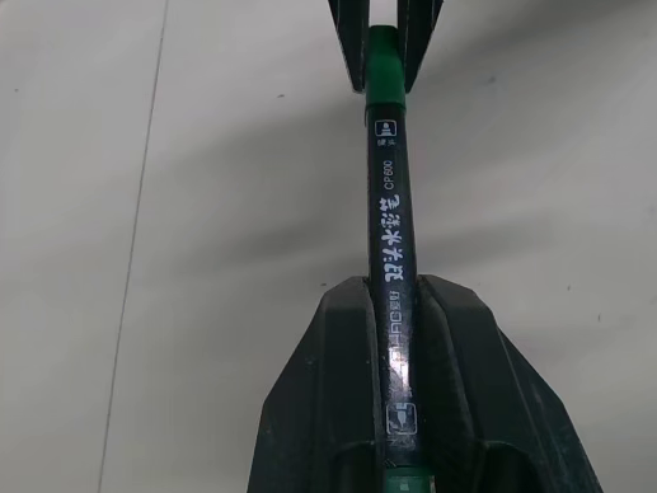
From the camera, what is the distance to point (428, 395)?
7.6 cm

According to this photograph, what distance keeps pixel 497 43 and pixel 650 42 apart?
2.40 inches

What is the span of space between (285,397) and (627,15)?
226 mm

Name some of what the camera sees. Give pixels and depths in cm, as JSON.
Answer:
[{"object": "marker", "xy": [390, 277], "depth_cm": 9.2}]

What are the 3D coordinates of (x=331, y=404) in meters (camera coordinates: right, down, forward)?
(0.000, 0.020, 0.062)

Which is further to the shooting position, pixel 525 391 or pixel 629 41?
pixel 629 41

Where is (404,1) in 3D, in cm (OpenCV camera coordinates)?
(1.8, -5.8, 11.8)

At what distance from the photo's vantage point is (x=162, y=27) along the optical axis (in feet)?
1.154

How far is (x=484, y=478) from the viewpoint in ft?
0.197

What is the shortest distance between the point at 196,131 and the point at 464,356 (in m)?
0.249

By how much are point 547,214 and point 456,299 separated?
122 millimetres

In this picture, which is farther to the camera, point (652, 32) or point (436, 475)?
point (652, 32)

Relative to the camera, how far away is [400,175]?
0.104 metres

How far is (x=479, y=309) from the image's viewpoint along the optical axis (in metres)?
0.076

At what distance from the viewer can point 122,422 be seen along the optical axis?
0.720ft

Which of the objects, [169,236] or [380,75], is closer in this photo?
[380,75]

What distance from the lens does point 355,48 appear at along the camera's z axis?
0.123 meters

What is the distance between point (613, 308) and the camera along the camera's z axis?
16.2 centimetres
